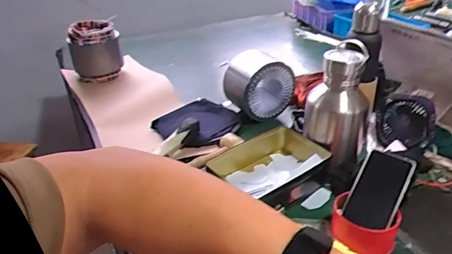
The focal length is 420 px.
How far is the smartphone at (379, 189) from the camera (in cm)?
68.9
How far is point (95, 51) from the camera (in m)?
1.237
